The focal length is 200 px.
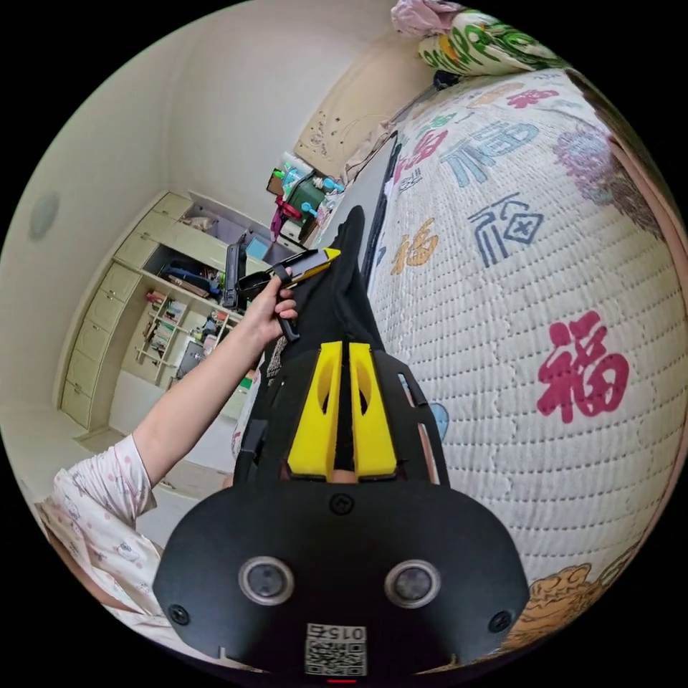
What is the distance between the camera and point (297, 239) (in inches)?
79.93

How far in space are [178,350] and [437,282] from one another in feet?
10.688

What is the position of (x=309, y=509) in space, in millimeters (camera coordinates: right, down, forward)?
(-8, 42, 44)

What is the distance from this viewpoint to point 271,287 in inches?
11.56

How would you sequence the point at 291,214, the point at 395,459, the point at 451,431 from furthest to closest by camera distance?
the point at 291,214 → the point at 451,431 → the point at 395,459

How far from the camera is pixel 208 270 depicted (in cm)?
235.9

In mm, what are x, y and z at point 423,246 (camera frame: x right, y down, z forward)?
(89, -113, 189)

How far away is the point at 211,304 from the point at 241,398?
1247mm

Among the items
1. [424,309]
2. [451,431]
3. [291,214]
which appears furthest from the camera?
[291,214]

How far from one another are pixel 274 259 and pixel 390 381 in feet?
10.881

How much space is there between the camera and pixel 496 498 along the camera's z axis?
6.4 cm

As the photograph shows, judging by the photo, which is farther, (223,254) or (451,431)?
(223,254)

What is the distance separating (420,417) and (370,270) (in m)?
0.237

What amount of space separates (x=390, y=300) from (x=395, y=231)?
0.433 ft

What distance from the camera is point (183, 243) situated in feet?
6.601

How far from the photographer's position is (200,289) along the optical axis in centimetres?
214.7

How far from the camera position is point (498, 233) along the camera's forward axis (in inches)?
4.42

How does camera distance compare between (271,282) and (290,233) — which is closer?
(271,282)

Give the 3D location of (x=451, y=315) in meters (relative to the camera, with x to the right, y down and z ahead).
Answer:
(0.081, -0.027, 0.134)

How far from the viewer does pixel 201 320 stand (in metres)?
2.550

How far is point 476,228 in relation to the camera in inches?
5.20

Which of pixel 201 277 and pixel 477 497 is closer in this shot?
pixel 477 497

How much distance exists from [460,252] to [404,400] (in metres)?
0.144
